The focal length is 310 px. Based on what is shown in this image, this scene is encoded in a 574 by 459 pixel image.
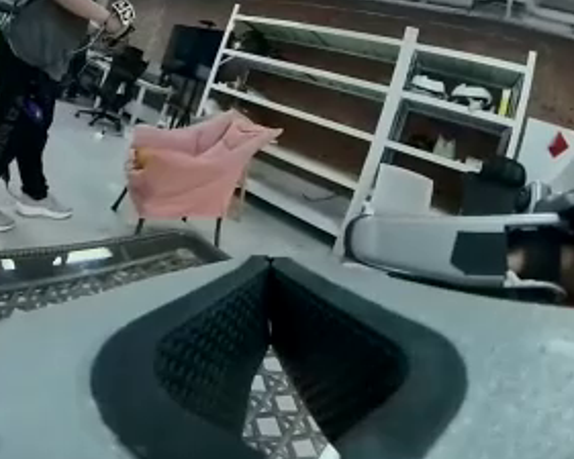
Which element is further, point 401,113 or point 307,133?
point 307,133

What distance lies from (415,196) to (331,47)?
6.053 feet

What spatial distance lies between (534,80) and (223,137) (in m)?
2.919

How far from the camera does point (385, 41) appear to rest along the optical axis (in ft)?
7.400

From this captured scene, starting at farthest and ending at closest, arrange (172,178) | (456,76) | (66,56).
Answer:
(456,76) > (172,178) > (66,56)

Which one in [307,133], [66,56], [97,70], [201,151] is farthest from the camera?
[97,70]

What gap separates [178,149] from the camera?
1.798m

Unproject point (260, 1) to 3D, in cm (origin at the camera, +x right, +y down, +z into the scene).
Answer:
(-34.1, -301.7, 333.1)

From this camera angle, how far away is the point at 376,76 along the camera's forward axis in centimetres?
286.2

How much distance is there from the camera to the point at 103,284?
413 millimetres

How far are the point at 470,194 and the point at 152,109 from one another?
4166 millimetres

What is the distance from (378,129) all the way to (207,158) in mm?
1549

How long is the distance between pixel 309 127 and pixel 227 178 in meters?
1.901

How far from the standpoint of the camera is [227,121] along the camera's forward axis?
6.225 ft

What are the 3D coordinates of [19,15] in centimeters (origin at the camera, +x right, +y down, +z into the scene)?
(-106.7, -72.8, 74.9)

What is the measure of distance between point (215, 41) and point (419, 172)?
2856mm

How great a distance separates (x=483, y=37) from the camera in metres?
2.378

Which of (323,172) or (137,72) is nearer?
(323,172)

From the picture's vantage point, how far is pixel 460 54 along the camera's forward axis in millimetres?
2004

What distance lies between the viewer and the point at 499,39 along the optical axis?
2.321m

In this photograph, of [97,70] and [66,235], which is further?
[97,70]

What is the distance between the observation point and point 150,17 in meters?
4.219

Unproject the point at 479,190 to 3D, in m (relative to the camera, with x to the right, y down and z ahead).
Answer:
(1.334, -0.188, 2.010)
